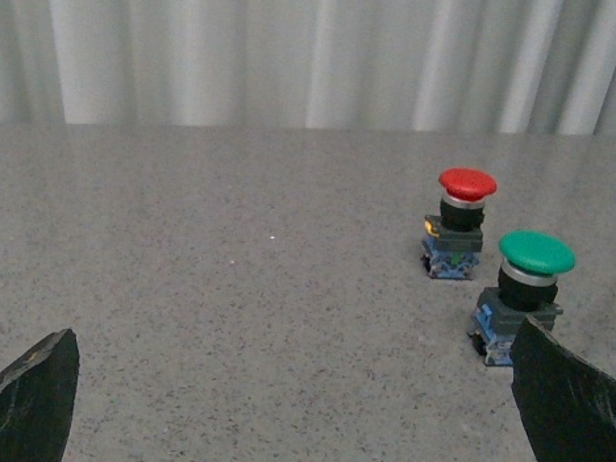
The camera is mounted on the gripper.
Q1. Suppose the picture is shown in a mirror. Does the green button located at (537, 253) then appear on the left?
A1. yes

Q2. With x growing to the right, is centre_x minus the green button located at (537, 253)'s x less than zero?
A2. yes

